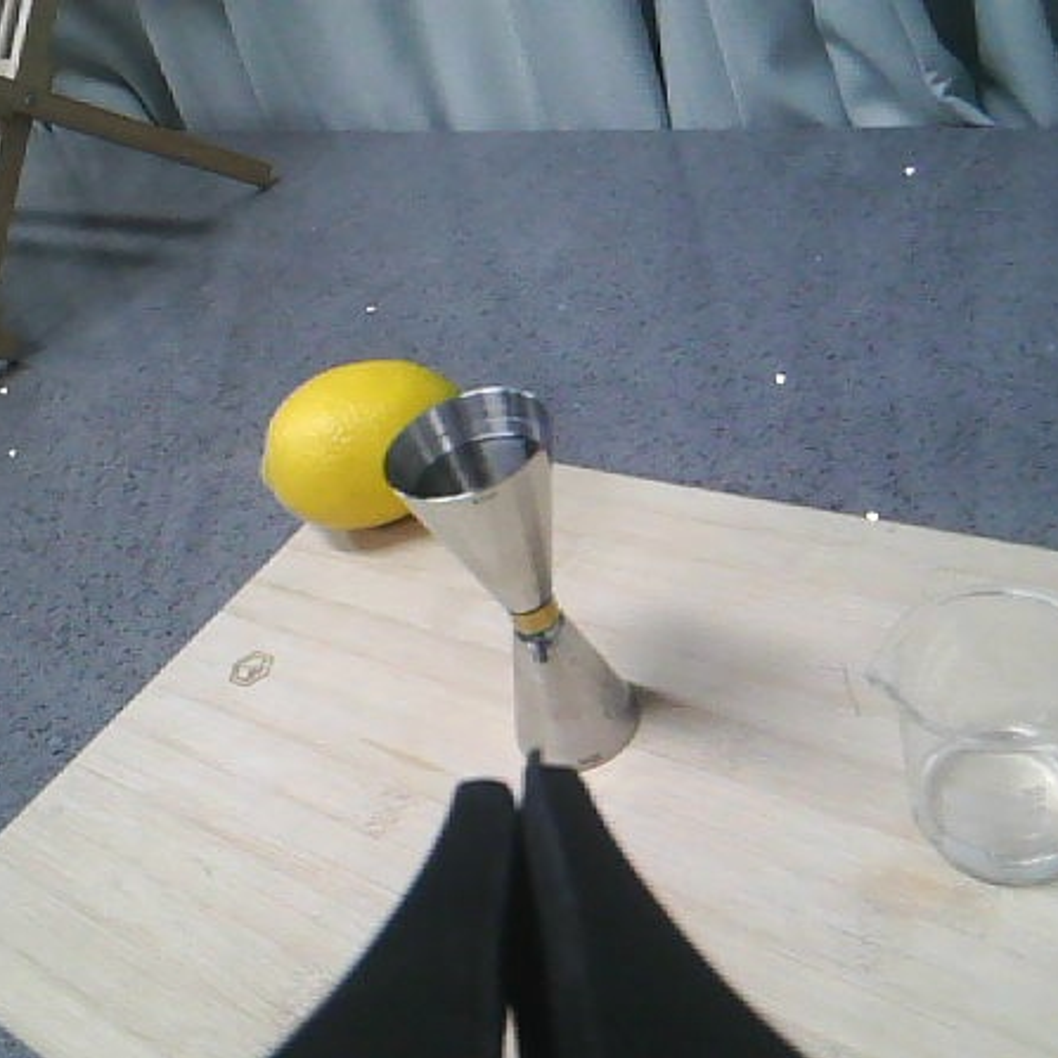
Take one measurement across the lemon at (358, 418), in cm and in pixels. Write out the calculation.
Actual size ≈ 6.9 cm
Edge pixels: (314, 521), (383, 360)
Size in the image = √((383 - 314)² + (521 - 360)²) = 175 px
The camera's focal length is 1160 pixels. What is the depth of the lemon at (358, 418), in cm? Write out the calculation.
Distance = focal length × actual size / size in the image = 1160 × 6.9 / 175 = 45.7 cm
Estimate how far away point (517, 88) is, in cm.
79.8
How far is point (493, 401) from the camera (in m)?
0.317
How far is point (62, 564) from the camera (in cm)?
56.8
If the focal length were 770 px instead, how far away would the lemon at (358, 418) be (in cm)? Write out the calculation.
Distance = focal length × actual size / size in the image = 770 × 6.9 / 175 = 30.4 cm
